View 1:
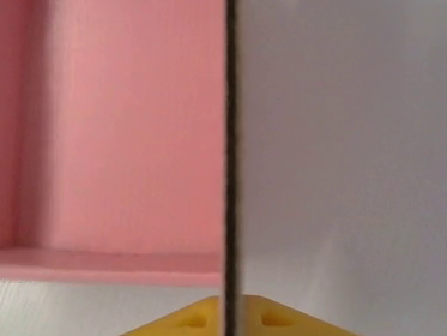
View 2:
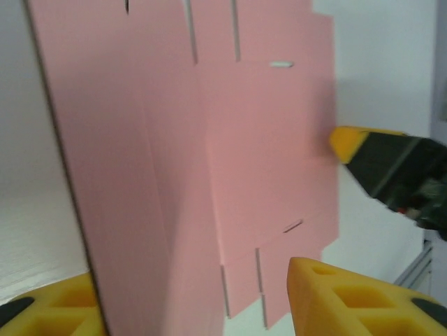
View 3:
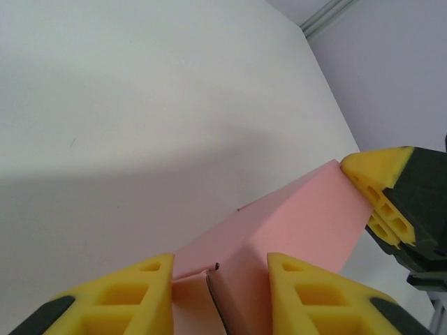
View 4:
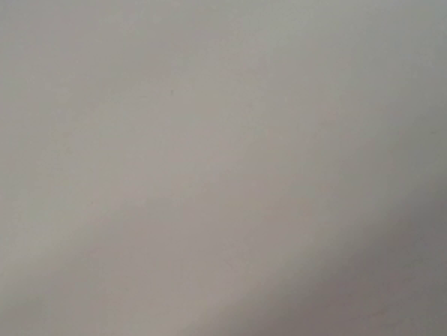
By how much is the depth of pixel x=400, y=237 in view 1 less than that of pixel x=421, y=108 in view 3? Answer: 15 in
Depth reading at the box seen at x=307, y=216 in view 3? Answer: Approx. 5 in
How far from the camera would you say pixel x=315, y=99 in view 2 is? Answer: Approx. 10 in
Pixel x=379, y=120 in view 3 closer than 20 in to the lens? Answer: No
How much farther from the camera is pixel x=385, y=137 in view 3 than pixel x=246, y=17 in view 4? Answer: 15 in
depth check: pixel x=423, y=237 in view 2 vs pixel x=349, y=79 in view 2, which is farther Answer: Pixel x=423, y=237 in view 2
